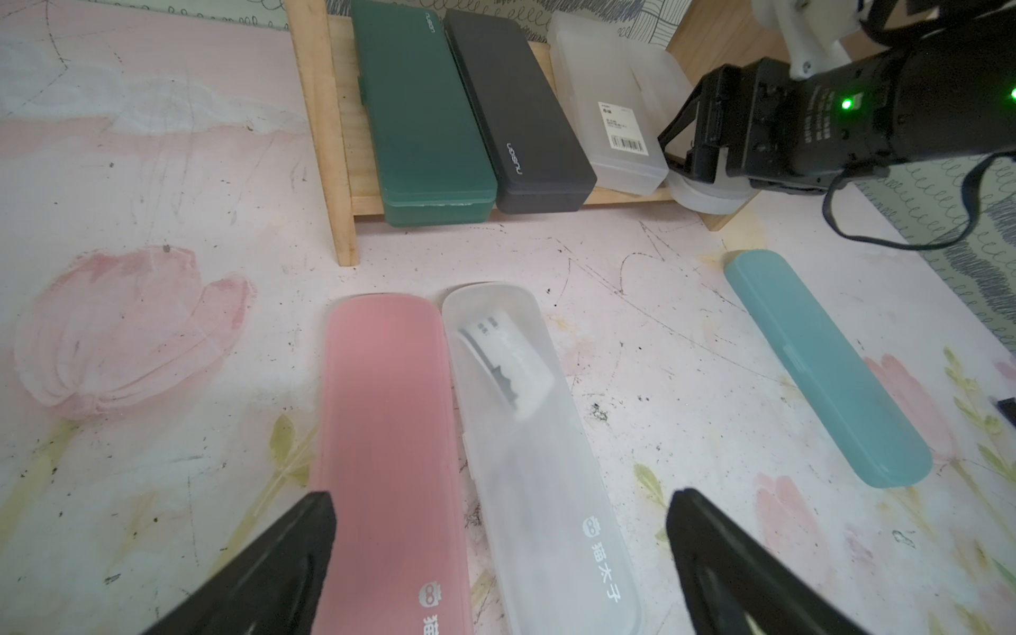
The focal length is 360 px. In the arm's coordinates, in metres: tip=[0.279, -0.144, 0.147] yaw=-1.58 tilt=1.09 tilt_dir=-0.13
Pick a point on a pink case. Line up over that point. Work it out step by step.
Pink case: at (397, 583)
Where the gripper would land: (453, 541)
Gap right in the picture ~ -0.026 m
Gap up in the picture ~ -0.016 m
Picture right, in the arm's axes = (cos(yaw), sin(yaw)) = (cos(-1.58), sin(-1.58)) = (-0.009, -1.000)
Picture up, in the arm's axes = (-sin(yaw), cos(yaw)) = (1.000, -0.009)
Move = gap right * picture right + gap up * picture up = -0.026 * (-0.009, -1.000) + (-0.016) * (1.000, -0.009) = (-0.016, 0.026) m
Target = tip + move = (0.279, -0.144) + (-0.016, 0.026) = (0.263, -0.118) m
Length of the move = sqrt((-0.016)**2 + 0.026**2) = 0.031 m
Lined up already (within 0.02 m)? 0.031 >= 0.02, so no
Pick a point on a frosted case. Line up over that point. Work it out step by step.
Frosted case: at (566, 580)
Where the gripper would land: (453, 541)
Gap right in the picture ~ 0.068 m
Gap up in the picture ~ -0.016 m
Picture right, in the arm's axes = (cos(yaw), sin(yaw)) = (cos(-1.58), sin(-1.58)) = (-0.009, -1.000)
Picture up, in the arm's axes = (-sin(yaw), cos(yaw)) = (1.000, -0.009)
Move = gap right * picture right + gap up * picture up = 0.068 * (-0.009, -1.000) + (-0.016) * (1.000, -0.009) = (-0.017, -0.068) m
Target = tip + move = (0.279, -0.144) + (-0.017, -0.068) = (0.262, -0.212) m
Length of the move = sqrt((-0.017)**2 + (-0.068)**2) = 0.070 m
Lined up already (within 0.02 m)? 0.070 >= 0.02, so no
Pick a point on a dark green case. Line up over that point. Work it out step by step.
Dark green case: at (435, 173)
Where the gripper would land: (453, 541)
Gap right in the picture ~ -0.033 m
Gap up in the picture ~ 0.169 m
Picture right, in the arm's axes = (cos(yaw), sin(yaw)) = (cos(-1.58), sin(-1.58)) = (-0.009, -1.000)
Picture up, in the arm's axes = (-sin(yaw), cos(yaw)) = (1.000, -0.009)
Move = gap right * picture right + gap up * picture up = -0.033 * (-0.009, -1.000) + 0.169 * (1.000, -0.009) = (0.169, 0.031) m
Target = tip + move = (0.279, -0.144) + (0.169, 0.031) = (0.448, -0.113) m
Length of the move = sqrt(0.169**2 + 0.031**2) = 0.172 m
Lined up already (within 0.02 m)? 0.172 >= 0.02, so no
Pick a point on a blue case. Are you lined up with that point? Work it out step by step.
Blue case: at (887, 453)
Where the gripper would land: (453, 541)
Gap right in the picture ~ 0.342 m
Gap up in the picture ~ 0.060 m
Picture right, in the arm's axes = (cos(yaw), sin(yaw)) = (cos(-1.58), sin(-1.58)) = (-0.009, -1.000)
Picture up, in the arm's axes = (-sin(yaw), cos(yaw)) = (1.000, -0.009)
Move = gap right * picture right + gap up * picture up = 0.342 * (-0.009, -1.000) + 0.060 * (1.000, -0.009) = (0.057, -0.343) m
Target = tip + move = (0.279, -0.144) + (0.057, -0.343) = (0.336, -0.487) m
Length of the move = sqrt(0.057**2 + (-0.343)**2) = 0.348 m
Lined up (within 0.02 m)? 0.348 >= 0.02, so no
